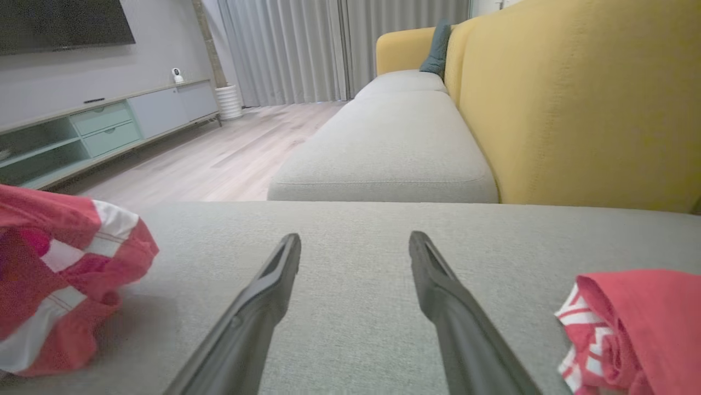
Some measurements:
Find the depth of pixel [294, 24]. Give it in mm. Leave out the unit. 3308
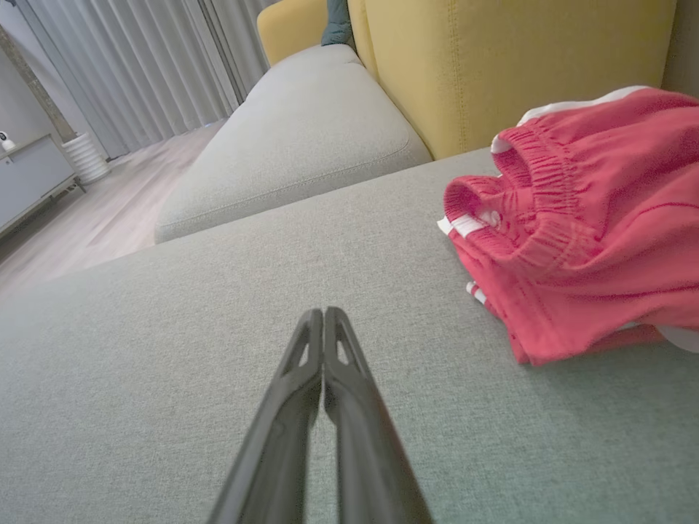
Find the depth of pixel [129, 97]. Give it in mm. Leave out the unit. 3464
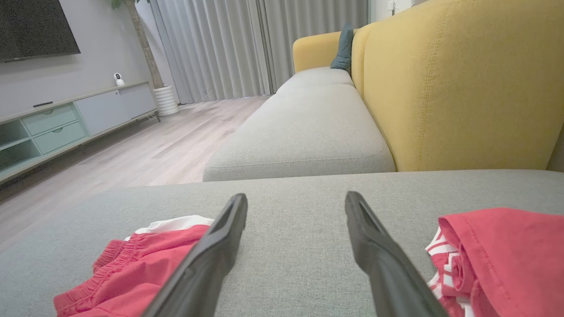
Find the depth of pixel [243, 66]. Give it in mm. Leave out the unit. 3821
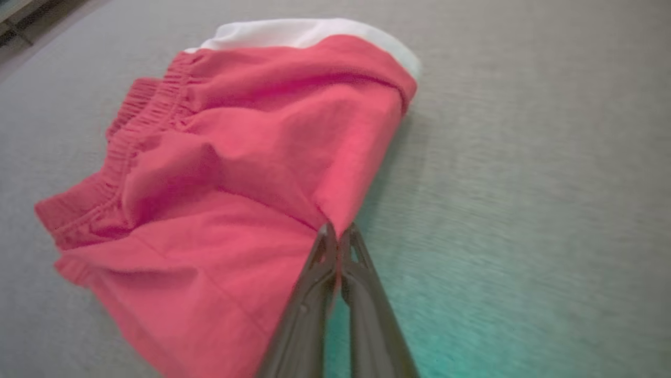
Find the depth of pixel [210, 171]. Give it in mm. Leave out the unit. 123
